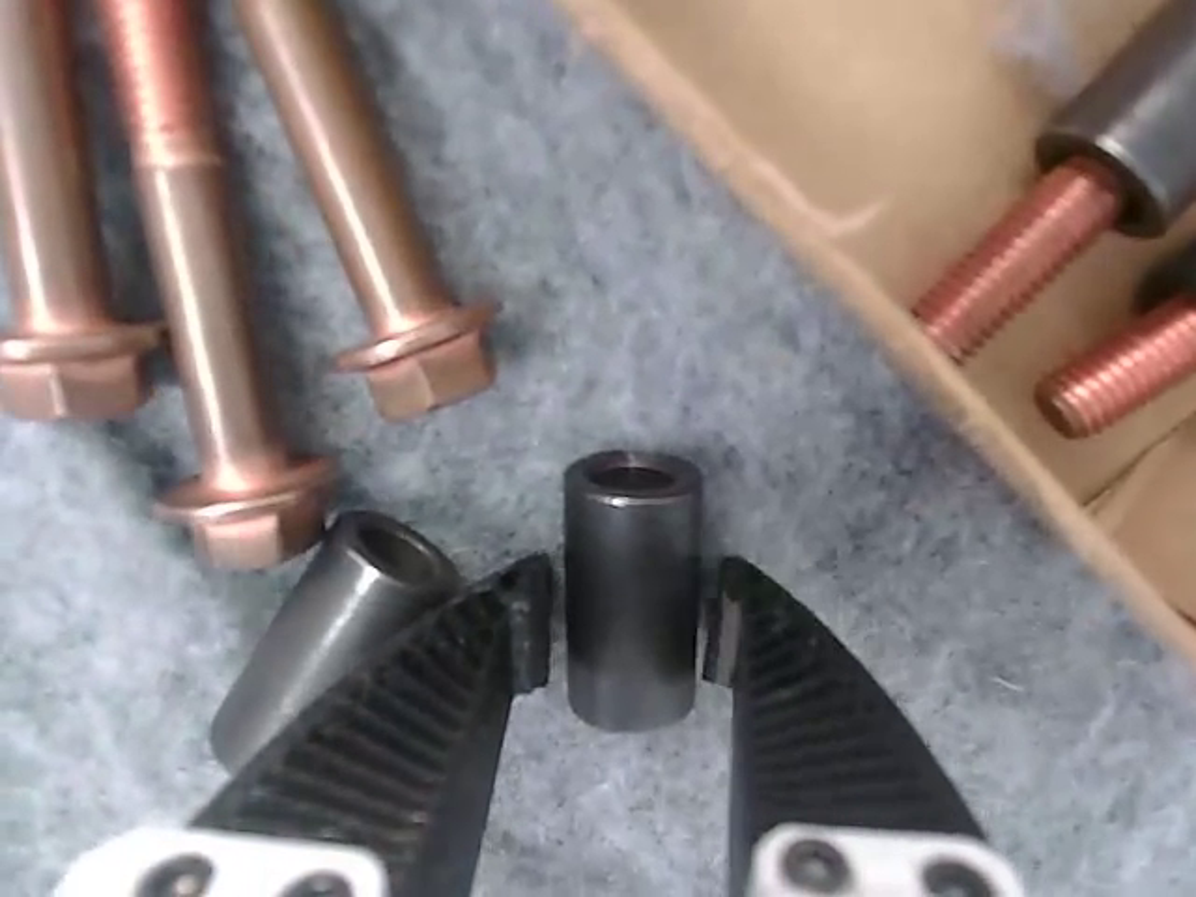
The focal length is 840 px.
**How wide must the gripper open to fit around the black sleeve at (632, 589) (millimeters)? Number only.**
18

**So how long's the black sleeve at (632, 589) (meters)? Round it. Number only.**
0.04

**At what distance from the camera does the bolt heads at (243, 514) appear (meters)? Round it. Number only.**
0.10

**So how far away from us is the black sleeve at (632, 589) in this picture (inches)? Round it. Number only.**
4

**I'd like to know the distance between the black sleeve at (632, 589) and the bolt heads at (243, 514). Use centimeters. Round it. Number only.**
5

